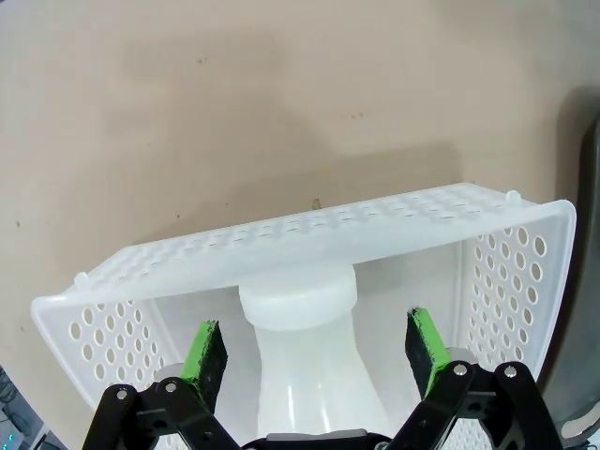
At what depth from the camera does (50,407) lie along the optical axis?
22.9cm

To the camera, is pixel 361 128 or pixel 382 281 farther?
pixel 382 281

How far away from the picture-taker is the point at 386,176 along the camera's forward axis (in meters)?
0.165

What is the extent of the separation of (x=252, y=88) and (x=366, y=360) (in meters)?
0.173

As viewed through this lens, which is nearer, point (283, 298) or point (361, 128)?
point (283, 298)

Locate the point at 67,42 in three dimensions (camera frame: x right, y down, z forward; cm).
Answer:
(-12.2, -9.9, 13.0)

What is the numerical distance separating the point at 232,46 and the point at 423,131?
0.101 metres

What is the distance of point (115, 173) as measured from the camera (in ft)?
0.519

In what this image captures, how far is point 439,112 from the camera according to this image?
154 millimetres

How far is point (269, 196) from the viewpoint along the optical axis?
0.545 feet

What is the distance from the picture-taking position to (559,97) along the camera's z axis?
150 millimetres

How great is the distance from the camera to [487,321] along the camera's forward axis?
16.7cm

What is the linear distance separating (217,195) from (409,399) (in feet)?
0.648

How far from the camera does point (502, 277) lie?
147mm

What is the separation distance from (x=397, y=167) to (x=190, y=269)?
111mm

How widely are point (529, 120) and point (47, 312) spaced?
0.251 meters

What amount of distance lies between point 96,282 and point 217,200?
74 mm

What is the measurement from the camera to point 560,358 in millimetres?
223

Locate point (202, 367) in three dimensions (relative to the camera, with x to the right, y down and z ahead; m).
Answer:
(-0.034, 0.048, 0.109)

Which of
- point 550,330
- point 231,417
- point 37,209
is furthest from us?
point 231,417

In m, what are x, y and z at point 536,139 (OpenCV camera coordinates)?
(0.137, -0.052, 0.159)

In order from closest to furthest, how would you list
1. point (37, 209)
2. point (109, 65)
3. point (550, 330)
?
1. point (550, 330)
2. point (109, 65)
3. point (37, 209)

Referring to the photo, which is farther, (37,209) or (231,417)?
(231,417)
